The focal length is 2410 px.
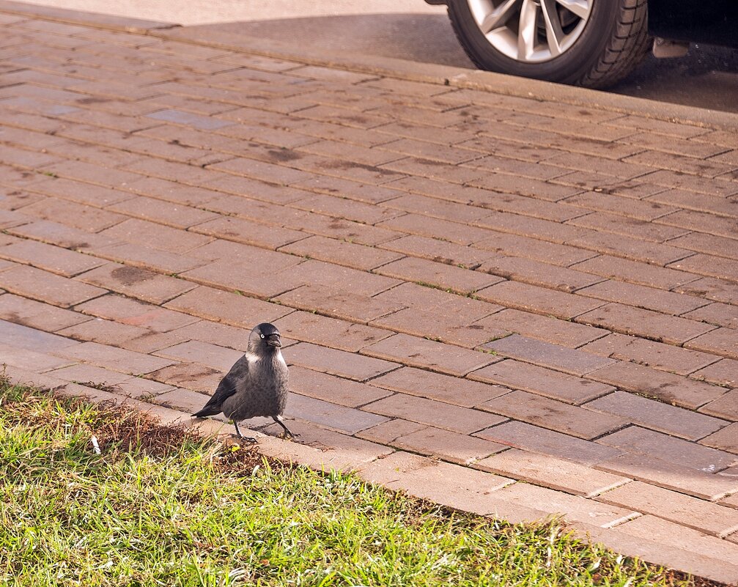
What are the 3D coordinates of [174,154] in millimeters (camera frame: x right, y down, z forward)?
(-1132, -812, 14023)

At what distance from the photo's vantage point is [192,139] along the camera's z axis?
1450 cm

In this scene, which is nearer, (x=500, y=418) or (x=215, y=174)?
(x=500, y=418)

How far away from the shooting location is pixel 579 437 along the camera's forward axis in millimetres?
7949

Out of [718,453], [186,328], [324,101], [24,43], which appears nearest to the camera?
[718,453]

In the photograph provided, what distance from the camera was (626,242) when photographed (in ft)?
37.1

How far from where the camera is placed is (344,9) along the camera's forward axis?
21.8 metres

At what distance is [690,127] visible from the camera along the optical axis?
14484 mm

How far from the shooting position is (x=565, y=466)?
7492 millimetres

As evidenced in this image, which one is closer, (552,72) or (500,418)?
(500,418)

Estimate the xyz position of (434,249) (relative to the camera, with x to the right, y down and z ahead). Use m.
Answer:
(0.31, -0.21, 11.31)

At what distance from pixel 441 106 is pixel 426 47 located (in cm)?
323

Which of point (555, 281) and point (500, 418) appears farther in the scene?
point (555, 281)

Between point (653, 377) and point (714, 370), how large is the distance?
0.25 m

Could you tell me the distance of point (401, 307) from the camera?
33.3ft

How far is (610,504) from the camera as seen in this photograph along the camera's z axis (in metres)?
7.00

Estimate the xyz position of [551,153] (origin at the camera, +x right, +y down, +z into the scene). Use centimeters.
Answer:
(105, -80, 1379)

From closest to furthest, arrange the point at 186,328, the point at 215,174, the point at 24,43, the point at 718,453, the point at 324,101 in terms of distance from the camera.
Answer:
the point at 718,453 → the point at 186,328 → the point at 215,174 → the point at 324,101 → the point at 24,43

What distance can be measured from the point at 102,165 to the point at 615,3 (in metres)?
3.35

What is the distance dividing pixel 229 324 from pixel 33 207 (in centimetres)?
288

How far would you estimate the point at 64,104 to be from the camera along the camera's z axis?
15.9 meters

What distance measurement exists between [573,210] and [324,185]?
152 cm

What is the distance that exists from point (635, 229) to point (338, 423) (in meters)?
3.83
